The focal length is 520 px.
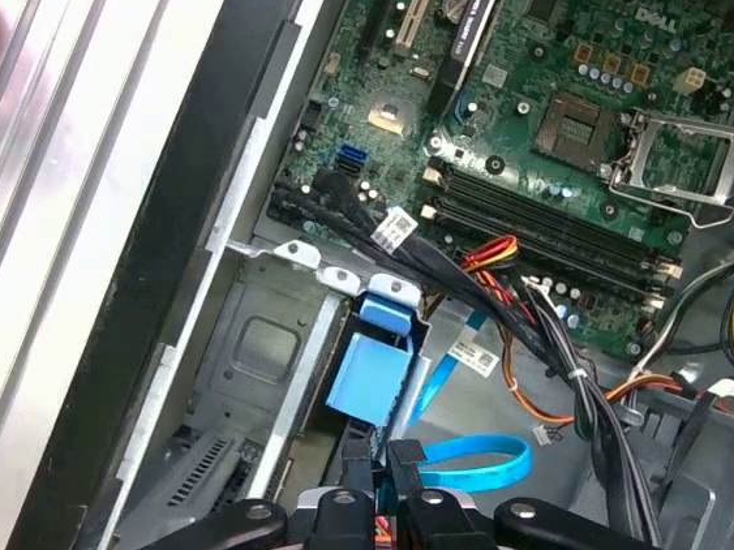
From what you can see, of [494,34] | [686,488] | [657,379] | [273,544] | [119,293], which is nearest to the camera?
[273,544]

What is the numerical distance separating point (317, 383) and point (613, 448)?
148 mm

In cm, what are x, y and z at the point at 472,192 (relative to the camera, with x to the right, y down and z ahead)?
(6.2, -4.9, 30.7)

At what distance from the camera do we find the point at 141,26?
12.81 inches

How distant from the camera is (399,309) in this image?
6.84 inches

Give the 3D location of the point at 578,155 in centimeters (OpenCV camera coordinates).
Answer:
(12.8, -7.2, 31.6)

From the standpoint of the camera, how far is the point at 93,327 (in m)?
0.153

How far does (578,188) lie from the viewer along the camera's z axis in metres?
0.319

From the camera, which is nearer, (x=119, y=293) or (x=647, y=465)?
(x=119, y=293)

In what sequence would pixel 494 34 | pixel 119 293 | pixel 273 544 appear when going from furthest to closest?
pixel 494 34
pixel 119 293
pixel 273 544

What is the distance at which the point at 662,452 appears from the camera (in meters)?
0.265

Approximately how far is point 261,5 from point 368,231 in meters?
0.117

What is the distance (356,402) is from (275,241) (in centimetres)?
17.1

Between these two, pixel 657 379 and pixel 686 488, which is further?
pixel 657 379

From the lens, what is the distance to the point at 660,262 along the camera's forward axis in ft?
1.005

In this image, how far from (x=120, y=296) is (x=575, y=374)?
20.3 cm

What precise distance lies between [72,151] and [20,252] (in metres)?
0.073

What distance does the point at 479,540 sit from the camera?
3.70 inches

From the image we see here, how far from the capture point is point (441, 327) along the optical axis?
12.80 inches

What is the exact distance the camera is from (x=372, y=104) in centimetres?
31.2

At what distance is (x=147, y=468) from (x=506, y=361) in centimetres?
19.5

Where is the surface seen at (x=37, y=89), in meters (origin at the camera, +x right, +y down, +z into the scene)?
(-0.214, -0.121, 0.322)

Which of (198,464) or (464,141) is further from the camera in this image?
(464,141)
